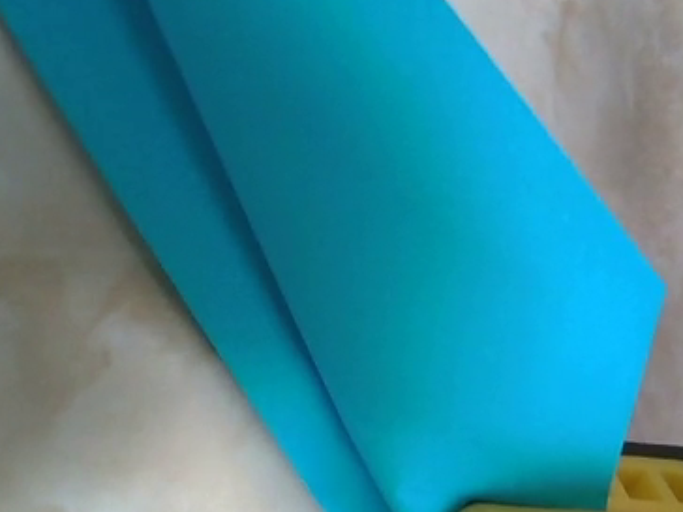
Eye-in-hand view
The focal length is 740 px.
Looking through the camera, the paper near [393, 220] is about 10.5cm away.
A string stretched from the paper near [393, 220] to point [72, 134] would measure 4.3cm.
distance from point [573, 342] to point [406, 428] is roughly 3.1cm
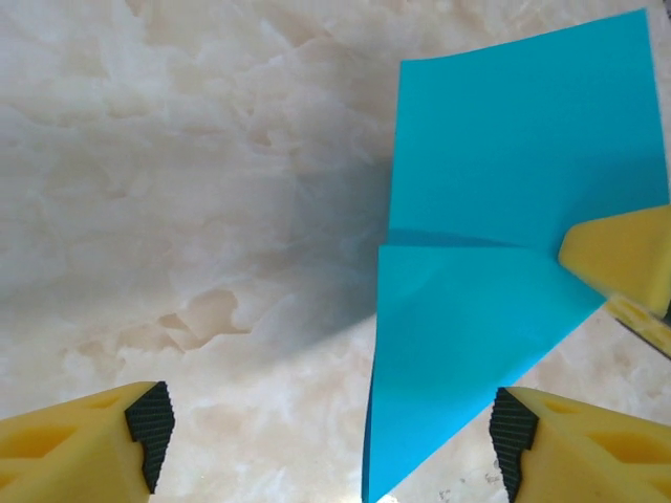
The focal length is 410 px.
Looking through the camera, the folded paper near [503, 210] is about 16.1cm away.
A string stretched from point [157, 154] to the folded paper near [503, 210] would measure 17.5cm.
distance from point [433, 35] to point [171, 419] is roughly 33.3cm
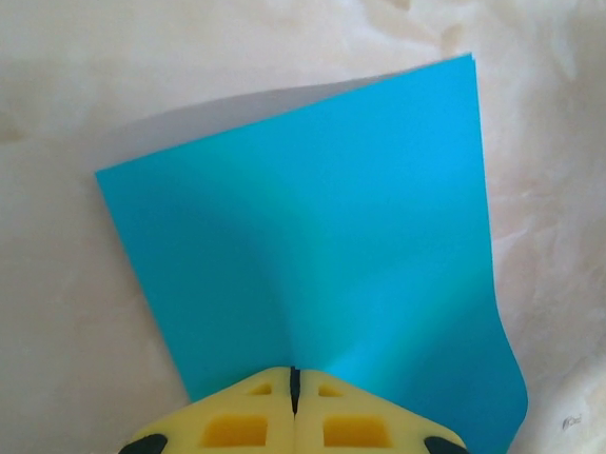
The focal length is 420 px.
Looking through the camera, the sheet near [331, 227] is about 10.0cm away.
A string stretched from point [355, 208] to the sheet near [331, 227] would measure 0.8cm.
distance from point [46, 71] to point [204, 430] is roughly 6.5cm
